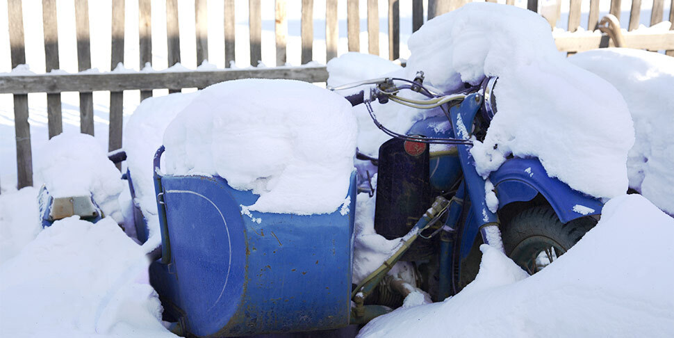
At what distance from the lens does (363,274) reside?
1.96m

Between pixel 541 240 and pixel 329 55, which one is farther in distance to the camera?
pixel 329 55

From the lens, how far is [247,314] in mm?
1556

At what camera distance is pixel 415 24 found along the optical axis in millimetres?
4523

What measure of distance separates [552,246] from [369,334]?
58 cm

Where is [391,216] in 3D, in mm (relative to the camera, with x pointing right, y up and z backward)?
(195, -170, -2074)

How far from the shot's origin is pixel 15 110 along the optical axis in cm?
401

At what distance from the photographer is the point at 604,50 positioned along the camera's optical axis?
2.70 m

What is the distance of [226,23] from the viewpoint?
4.24m

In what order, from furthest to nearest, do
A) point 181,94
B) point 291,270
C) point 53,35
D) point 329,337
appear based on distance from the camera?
1. point 53,35
2. point 181,94
3. point 329,337
4. point 291,270

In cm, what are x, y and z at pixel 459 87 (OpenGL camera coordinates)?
(46, 31, -219)

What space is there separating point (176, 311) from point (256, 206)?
0.61 m

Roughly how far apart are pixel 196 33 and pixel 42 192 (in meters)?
1.93

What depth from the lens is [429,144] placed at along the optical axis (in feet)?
6.79

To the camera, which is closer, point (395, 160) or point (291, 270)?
point (291, 270)

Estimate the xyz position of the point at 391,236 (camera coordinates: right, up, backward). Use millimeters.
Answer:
(195, -242, -2068)

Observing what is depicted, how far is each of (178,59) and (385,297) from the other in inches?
111

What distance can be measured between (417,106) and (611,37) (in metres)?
3.09

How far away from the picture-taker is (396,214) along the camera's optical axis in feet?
6.80

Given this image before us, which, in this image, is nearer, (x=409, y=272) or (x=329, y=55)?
(x=409, y=272)

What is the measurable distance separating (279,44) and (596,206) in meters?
3.22

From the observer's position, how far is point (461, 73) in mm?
2084

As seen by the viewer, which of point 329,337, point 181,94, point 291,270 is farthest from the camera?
point 181,94
